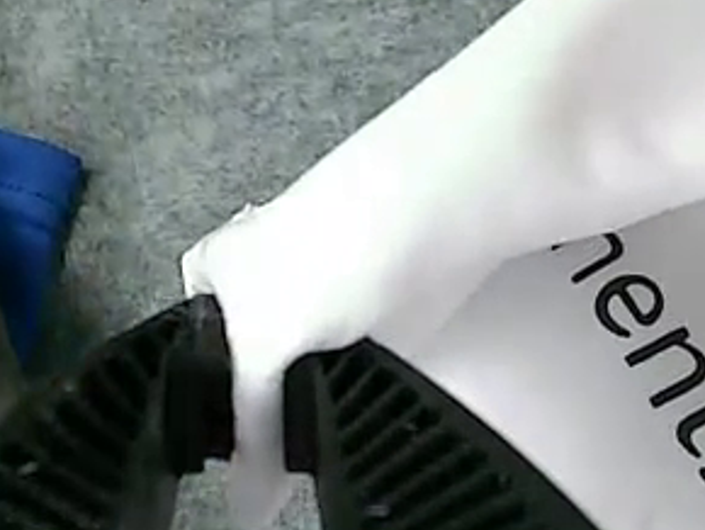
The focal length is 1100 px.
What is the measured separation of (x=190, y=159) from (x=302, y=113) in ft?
0.09

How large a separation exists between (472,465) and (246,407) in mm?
33

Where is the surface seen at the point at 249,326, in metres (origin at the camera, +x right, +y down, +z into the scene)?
(-0.012, 0.007, 0.130)

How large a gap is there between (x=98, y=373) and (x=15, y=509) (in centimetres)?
2.2

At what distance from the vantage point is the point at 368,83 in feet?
0.80

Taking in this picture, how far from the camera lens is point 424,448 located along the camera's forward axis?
0.11 m

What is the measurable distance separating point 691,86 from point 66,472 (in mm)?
118

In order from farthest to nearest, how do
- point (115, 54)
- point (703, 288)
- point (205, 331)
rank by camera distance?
point (115, 54) → point (703, 288) → point (205, 331)

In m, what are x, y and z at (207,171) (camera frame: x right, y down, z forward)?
(-0.033, -0.021, 0.251)

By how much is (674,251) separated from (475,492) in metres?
0.11

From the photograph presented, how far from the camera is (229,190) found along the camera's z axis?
248 mm

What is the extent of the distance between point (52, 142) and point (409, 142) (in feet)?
0.44

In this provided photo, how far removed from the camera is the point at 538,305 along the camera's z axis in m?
0.19

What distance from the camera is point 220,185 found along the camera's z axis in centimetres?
24.9

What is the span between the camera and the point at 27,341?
24.1cm

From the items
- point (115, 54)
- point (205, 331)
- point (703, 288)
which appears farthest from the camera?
point (115, 54)

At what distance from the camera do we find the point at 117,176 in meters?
0.26

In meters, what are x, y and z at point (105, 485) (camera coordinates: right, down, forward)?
(-0.022, 0.019, 0.099)

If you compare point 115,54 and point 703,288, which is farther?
point 115,54

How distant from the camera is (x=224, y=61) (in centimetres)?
25.6

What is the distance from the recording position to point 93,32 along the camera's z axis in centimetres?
26.8

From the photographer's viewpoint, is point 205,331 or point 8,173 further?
point 8,173
